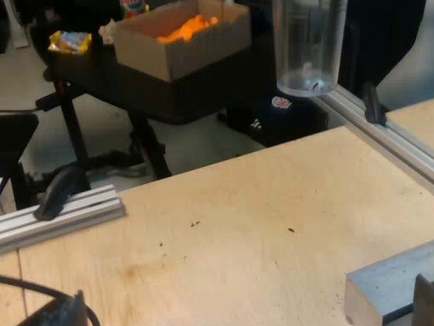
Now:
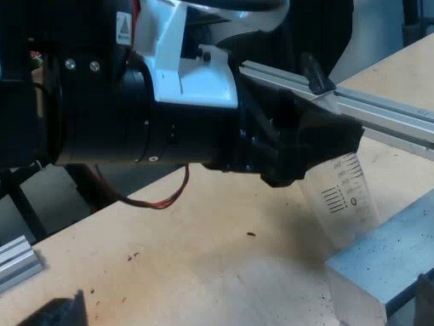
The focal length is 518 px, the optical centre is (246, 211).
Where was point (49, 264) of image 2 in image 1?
[128, 212]
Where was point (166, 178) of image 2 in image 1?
[229, 163]
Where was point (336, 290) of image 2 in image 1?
[350, 295]
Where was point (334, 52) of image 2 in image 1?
[393, 59]
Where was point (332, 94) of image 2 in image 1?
[382, 126]
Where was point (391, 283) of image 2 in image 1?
[391, 302]
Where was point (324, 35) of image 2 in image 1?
[388, 42]
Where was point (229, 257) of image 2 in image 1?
[271, 245]
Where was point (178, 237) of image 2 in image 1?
[233, 217]
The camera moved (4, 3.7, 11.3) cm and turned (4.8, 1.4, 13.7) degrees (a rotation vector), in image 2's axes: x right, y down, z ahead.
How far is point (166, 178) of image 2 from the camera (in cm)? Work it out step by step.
Same point in image 1: (229, 163)
Lens distortion: small
Corrected for the turn = (229, 163) rotated by (-4.8, -1.4, -13.7) degrees = (211, 213)
Disparity in x = 211 - 166 = 45 px
Pixels from centre = 211 - 246 = -35 px
Depth = (focal length * move right - pixels from centre * move ahead) / disparity = (518 * 4 - (-35) * 11.3) / 45 = (2072 - (-395.5)) / 45 = 2467.5 / 45 = 54.8 cm
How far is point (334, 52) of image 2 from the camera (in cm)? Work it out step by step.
Same point in image 1: (393, 59)
Lens distortion: small
Corrected for the turn = (393, 59) rotated by (-4.8, -1.4, -13.7) degrees = (342, 78)
Disparity in y = 78 - 52 = 26 px
Pixels from centre = 78 - 211 = -133 px
Depth = (focal length * move down - pixels from centre * move ahead) / disparity = (518 * 3.7 - (-133) * 11.3) / 26 = (1916.6 - (-1502.9)) / 26 = 3419.5 / 26 = 131.5 cm
